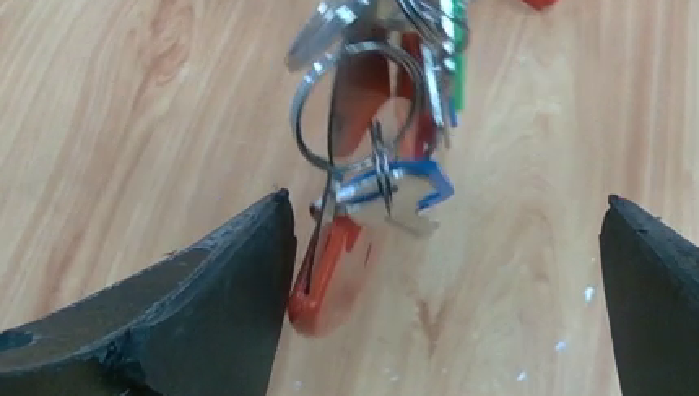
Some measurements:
A string stretched from point (x=163, y=80) to point (x=10, y=356) would measure thirty centimetres.
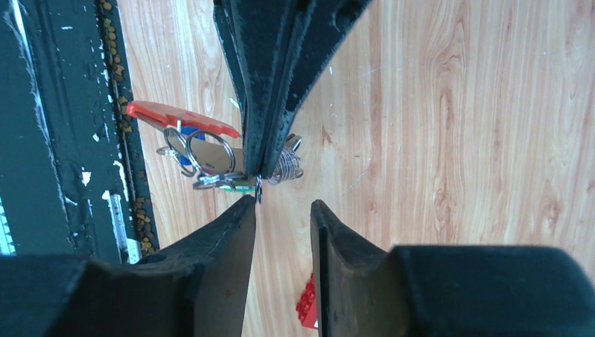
A string stretched from point (x=486, y=168) to point (x=200, y=48) would measure thirty-nine centimetres.
